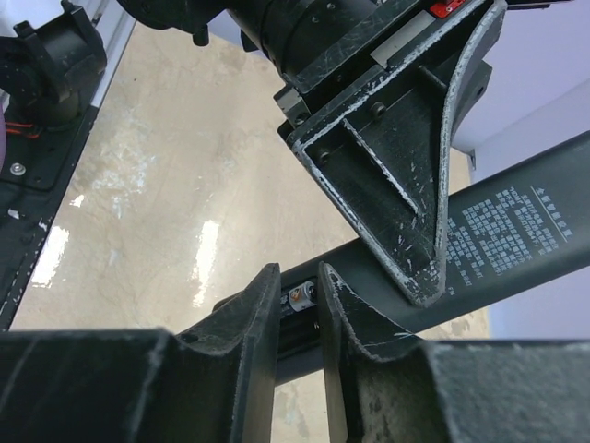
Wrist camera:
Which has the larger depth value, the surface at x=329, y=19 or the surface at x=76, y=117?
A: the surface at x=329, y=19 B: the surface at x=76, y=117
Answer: B
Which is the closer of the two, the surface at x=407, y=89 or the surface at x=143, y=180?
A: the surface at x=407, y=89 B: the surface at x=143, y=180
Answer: A
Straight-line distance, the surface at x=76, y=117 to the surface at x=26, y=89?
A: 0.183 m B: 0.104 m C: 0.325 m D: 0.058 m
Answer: B
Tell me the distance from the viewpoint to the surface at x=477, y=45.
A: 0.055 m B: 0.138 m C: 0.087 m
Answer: B
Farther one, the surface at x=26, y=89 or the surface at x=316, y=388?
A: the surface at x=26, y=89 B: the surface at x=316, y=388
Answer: B
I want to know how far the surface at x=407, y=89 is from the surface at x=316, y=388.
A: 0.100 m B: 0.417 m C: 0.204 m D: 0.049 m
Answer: B
